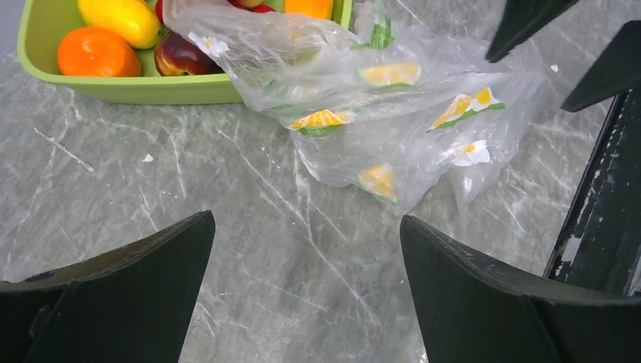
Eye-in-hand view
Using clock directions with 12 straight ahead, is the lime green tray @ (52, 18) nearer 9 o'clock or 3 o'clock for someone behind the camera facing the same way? 9 o'clock.
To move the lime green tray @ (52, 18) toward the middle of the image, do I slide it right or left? Right.
